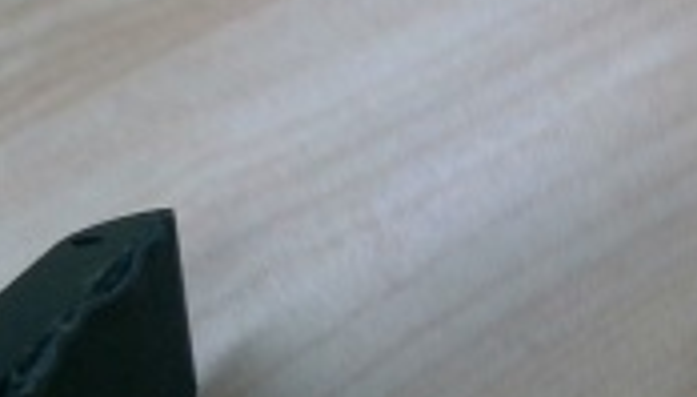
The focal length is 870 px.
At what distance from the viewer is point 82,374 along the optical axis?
7.9cm

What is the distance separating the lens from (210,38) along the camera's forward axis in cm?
15.2

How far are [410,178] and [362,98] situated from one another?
0.017 m

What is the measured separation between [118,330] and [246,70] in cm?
7.0

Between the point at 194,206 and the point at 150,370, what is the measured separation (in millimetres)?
47

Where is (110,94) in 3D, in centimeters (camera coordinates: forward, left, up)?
(14.8, 3.8, 1.6)

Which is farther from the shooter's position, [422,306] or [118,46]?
[118,46]

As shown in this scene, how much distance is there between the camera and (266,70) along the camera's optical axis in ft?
0.483

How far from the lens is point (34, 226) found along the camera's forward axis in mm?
137

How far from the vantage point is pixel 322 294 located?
0.127 m

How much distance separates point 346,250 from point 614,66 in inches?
2.12

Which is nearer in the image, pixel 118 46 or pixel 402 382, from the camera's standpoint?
pixel 402 382

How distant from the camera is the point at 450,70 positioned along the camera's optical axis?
144mm

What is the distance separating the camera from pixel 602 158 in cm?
13.3

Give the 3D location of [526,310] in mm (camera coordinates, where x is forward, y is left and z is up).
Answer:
(122, -26, -16)

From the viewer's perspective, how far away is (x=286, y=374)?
0.119 m

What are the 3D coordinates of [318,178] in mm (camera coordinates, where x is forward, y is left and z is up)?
(136, 4, 3)

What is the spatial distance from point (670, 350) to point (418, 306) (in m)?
0.036

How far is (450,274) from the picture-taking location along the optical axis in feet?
0.414
